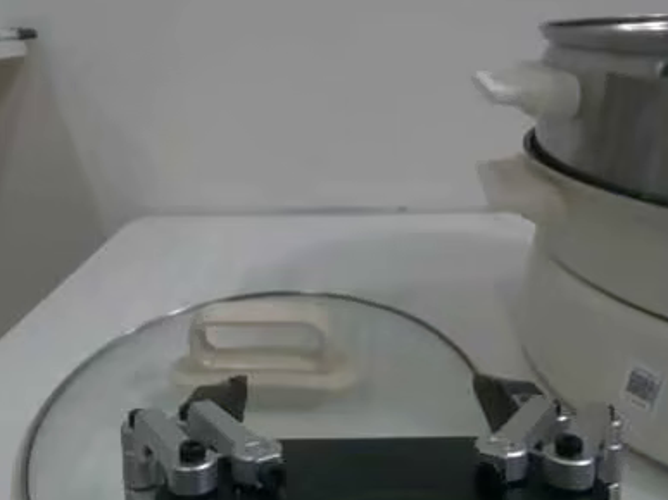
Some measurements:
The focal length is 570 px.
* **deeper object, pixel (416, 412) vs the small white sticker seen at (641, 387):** pixel (416, 412)
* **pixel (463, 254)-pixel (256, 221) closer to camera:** pixel (463, 254)
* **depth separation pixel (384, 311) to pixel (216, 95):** 0.183 m
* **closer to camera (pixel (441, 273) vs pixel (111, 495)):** pixel (111, 495)
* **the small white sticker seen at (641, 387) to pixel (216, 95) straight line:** 0.520 m
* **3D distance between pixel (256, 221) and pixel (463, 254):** 0.246 m
